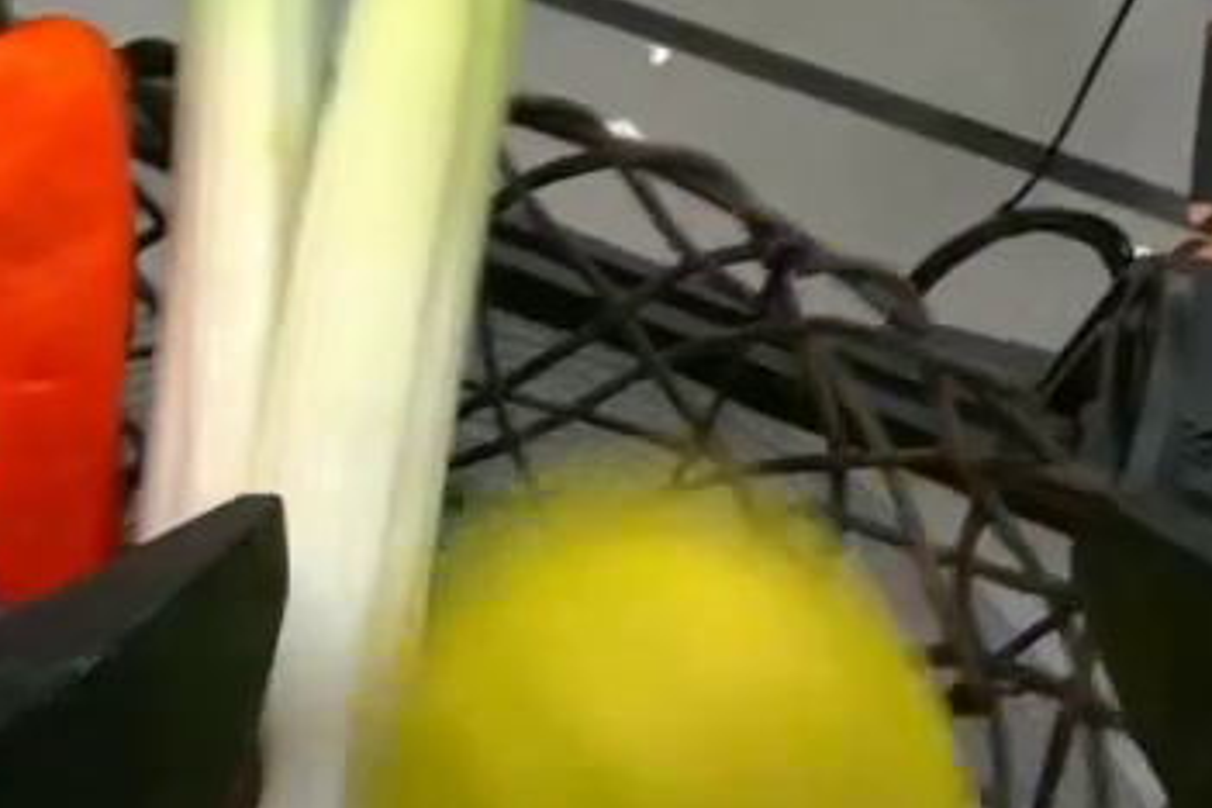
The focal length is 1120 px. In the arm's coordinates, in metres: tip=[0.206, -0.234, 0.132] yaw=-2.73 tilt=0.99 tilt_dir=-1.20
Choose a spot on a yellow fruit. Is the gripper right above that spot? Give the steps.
Yellow fruit: pixel (671, 789)
Where the gripper would land: (631, 682)
Offset right in the image ≈ 0.005 m
Offset up in the image ≈ -0.013 m
Image right, in the arm's axes = (cos(yaw), sin(yaw)) = (cos(-2.73), sin(-2.73)) = (-0.916, -0.400)
Image up, in the arm's axes = (-sin(yaw), cos(yaw)) = (0.400, -0.916)
Move = offset right × image right + offset up × image up = 0.005 × (-0.916, -0.400) + (-0.013) × (0.400, -0.916) = (-0.010, 0.010) m
Goal = tip + move = (0.206, -0.234) + (-0.010, 0.010) = (0.196, -0.224) m
Distance to move = √((-0.010)² + 0.010²) = 0.014 m
Lined up (within 0.02 m)? 0.014 < 0.02, so yes
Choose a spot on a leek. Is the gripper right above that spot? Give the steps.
Leek: pixel (333, 229)
Where the gripper would land: (631, 682)
Offset right in the image ≈ -0.042 m
Offset up in the image ≈ 0.054 m
Image right, in the arm's axes = (cos(yaw), sin(yaw)) = (cos(-2.73), sin(-2.73)) = (-0.916, -0.400)
Image up, in the arm's axes = (-sin(yaw), cos(yaw)) = (0.400, -0.916)
Move = offset right × image right + offset up × image up = -0.042 × (-0.916, -0.400) + 0.054 × (0.400, -0.916) = (0.060, -0.033) m
Goal = tip + move = (0.206, -0.234) + (0.060, -0.033) = (0.266, -0.267) m
Distance to move = √(0.060² + (-0.033)²) = 0.068 m
Lined up (within 0.02 m)? 0.068 ≥ 0.02, so no
